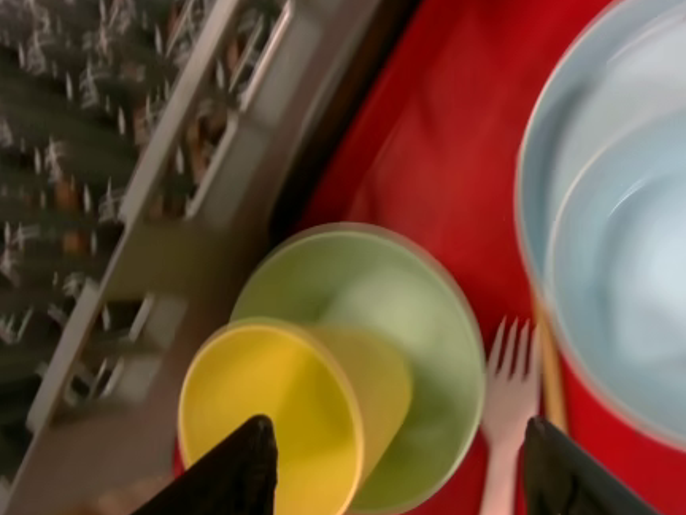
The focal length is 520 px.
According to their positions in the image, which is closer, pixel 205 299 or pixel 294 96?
pixel 294 96

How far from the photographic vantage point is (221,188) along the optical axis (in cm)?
22.7

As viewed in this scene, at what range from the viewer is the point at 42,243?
0.314 meters

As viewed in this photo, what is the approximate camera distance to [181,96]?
0.190 metres

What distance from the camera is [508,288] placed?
9.09 inches

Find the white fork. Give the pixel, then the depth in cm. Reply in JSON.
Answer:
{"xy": [507, 396], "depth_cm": 22.6}

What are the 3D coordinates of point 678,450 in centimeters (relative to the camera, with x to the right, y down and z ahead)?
(13.9, 8.0, 19.9)

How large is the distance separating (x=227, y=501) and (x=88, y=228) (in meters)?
0.286

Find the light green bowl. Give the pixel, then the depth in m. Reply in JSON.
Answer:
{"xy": [420, 325], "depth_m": 0.247}

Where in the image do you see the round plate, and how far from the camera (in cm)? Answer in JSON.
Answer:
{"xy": [562, 110], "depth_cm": 21.3}

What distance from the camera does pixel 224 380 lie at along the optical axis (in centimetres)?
20.0

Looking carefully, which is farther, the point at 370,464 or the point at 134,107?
the point at 134,107

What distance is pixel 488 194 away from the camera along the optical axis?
235 mm

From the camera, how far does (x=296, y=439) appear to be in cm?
21.0

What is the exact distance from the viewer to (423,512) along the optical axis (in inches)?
9.69

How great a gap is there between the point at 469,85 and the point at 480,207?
0.059 meters

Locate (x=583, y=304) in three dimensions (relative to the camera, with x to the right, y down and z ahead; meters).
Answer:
(0.105, 0.020, 0.214)

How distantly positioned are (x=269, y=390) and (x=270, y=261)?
0.186 feet

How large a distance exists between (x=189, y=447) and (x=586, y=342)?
0.541ft

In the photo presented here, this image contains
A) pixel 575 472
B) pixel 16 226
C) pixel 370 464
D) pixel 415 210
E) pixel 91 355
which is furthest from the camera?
pixel 16 226

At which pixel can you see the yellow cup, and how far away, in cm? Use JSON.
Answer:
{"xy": [302, 472], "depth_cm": 19.8}
